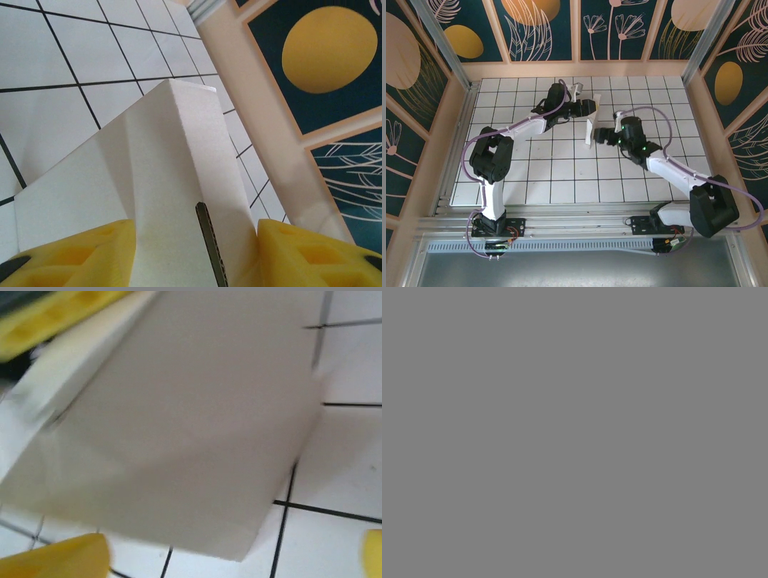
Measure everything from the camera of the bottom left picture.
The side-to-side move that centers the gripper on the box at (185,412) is 2.1 centimetres to the left.
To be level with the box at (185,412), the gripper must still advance 4.7 centimetres.
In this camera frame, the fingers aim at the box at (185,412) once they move up.
